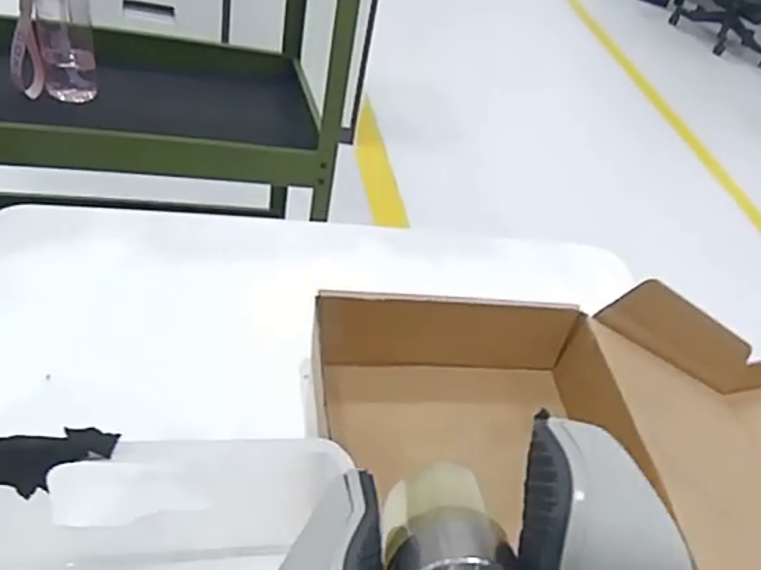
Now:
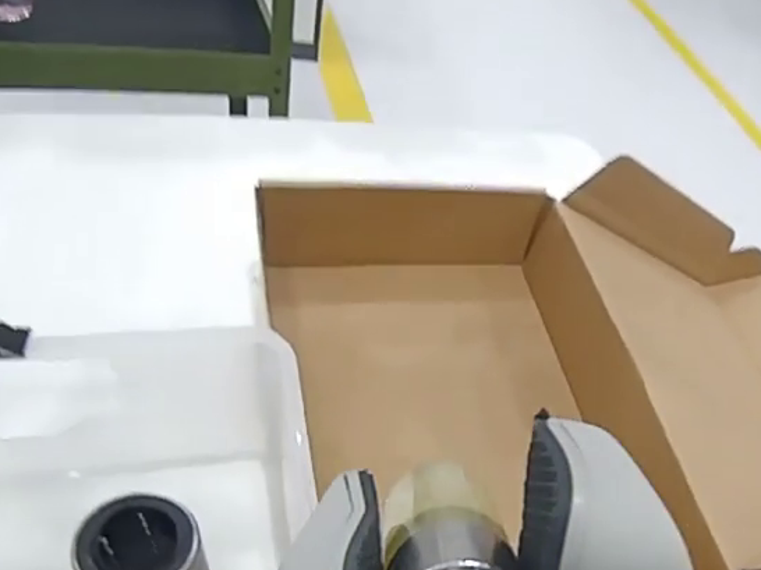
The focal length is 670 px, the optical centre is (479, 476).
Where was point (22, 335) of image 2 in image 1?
[111, 439]
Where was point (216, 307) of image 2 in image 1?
[270, 402]
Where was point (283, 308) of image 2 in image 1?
[333, 407]
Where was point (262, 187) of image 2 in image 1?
[321, 296]
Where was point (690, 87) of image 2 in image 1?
[704, 181]
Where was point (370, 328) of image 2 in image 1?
[411, 427]
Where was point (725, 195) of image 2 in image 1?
[735, 285]
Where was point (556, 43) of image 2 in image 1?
[578, 136]
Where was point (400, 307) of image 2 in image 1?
[440, 408]
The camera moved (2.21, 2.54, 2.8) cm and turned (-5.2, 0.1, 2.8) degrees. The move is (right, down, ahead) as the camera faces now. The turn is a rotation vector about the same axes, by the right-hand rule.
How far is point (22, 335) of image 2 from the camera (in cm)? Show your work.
Match in image 1: (111, 439)
Lens distortion: too large to triangulate
Depth ≈ 29.3 cm
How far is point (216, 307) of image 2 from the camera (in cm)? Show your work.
Match in image 1: (270, 402)
Lens distortion: small
Without the rotation = (270, 402) rotated by (5.2, -0.1, -2.8) degrees = (261, 350)
Parallax in x = 261 − 216 = 45 px
Pixels from centre = 261 − 479 = -218 px
Depth = (focal length × move right − pixels from centre × move ahead) / parallax = (670 × 2.21 − (-218) × 2.8) / 45 = (1480.7 − (-610.4)) / 45 = 2091.1 / 45 = 46.5 cm
